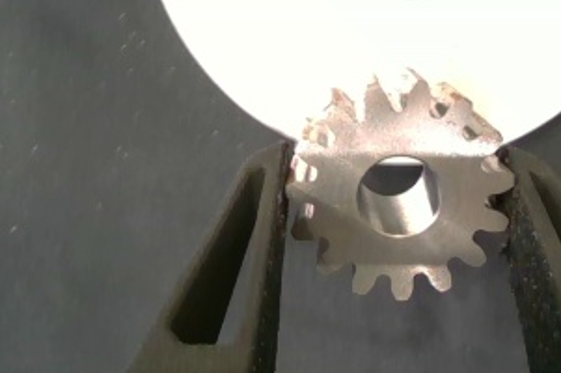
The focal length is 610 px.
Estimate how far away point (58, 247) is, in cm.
17.7
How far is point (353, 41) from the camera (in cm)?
16.0
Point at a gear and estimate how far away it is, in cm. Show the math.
Position in the image: (397, 232)
Endpoints: (348, 263), (460, 96)
Span in pixels = √((460 - 348)² + (263 - 96)²) = 201 px
Physical span ≈ 3.7 cm
Depth = focal length × physical span / span in pixels = 610 × 3.7 / 201 = 11.2 cm
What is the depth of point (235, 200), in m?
0.098
